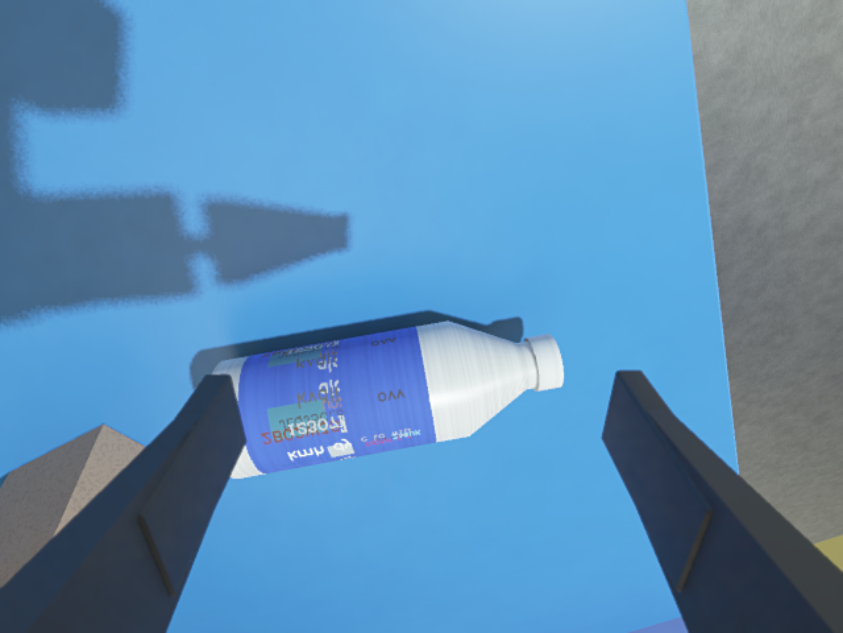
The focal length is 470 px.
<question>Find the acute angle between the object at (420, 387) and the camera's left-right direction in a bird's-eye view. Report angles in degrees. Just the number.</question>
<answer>6</answer>
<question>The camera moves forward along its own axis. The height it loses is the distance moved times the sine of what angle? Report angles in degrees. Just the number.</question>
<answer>48</answer>
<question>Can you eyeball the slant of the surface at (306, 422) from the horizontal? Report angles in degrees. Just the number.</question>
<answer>35</answer>
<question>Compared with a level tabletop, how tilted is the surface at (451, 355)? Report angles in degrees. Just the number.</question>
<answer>71</answer>
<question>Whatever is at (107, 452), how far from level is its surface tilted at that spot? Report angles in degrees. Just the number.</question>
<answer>90</answer>
